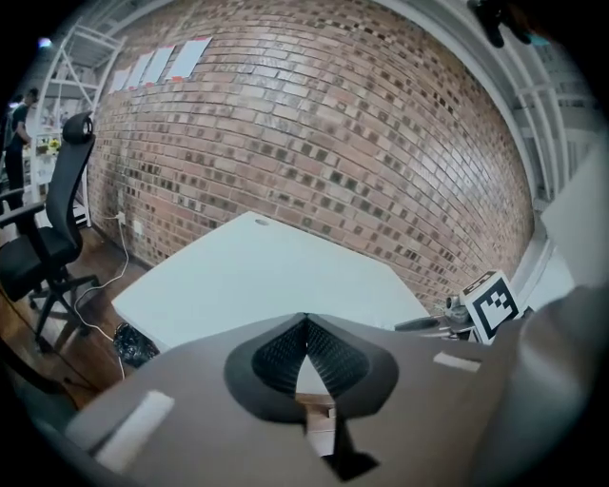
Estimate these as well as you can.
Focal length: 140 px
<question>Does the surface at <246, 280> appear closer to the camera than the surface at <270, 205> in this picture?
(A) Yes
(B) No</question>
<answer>(A) Yes</answer>
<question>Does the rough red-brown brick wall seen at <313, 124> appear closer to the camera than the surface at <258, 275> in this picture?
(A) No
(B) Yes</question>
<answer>(A) No</answer>
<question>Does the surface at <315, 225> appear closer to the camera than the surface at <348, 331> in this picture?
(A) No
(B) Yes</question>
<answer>(A) No</answer>
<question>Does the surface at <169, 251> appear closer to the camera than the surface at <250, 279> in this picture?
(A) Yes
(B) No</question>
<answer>(B) No</answer>
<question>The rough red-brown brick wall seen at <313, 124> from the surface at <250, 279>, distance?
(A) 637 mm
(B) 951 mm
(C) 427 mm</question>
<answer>(A) 637 mm</answer>
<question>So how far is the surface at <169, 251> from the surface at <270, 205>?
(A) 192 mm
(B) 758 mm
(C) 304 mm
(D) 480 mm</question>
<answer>(B) 758 mm</answer>
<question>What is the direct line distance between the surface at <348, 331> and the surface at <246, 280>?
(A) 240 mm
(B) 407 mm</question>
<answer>(A) 240 mm</answer>
